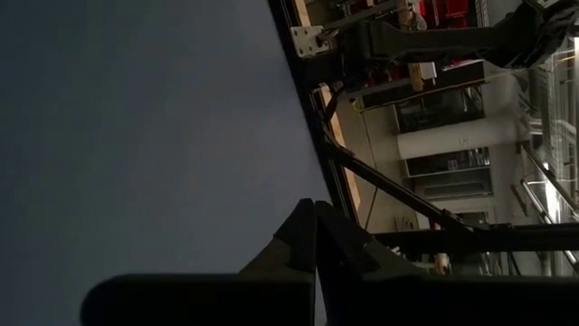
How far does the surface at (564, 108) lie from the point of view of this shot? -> 359.8 cm.
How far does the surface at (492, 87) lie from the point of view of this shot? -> 414.1 cm.
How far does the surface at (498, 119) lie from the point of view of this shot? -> 419.4 cm.
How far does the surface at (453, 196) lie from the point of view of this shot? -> 461.8 cm.
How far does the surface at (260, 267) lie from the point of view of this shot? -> 6.1 cm.
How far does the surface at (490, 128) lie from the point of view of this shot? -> 424.2 cm.
